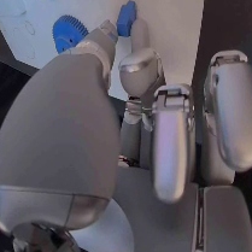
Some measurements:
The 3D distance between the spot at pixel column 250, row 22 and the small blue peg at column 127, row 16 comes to 0.103 m.
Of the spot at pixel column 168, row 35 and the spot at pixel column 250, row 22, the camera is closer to the spot at pixel column 250, row 22.
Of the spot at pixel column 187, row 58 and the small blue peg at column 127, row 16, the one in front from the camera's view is the small blue peg at column 127, row 16.
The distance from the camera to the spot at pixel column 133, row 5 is 0.125 m.
